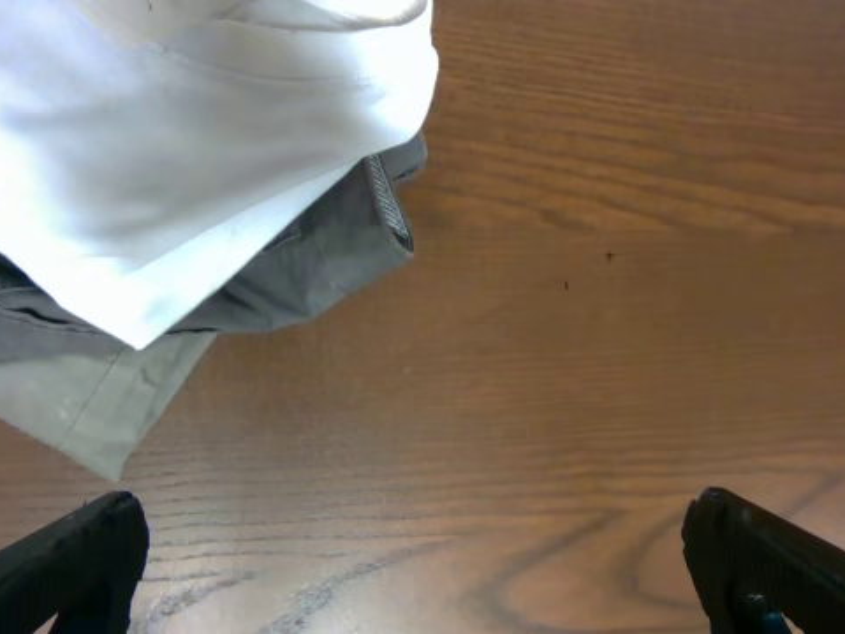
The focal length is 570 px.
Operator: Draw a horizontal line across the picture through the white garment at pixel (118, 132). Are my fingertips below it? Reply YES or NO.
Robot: YES.
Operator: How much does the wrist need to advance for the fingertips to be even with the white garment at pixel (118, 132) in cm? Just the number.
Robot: 12.1
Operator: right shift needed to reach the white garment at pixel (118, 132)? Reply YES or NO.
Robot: NO.
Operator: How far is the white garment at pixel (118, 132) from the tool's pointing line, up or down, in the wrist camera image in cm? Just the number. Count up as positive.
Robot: 4.5
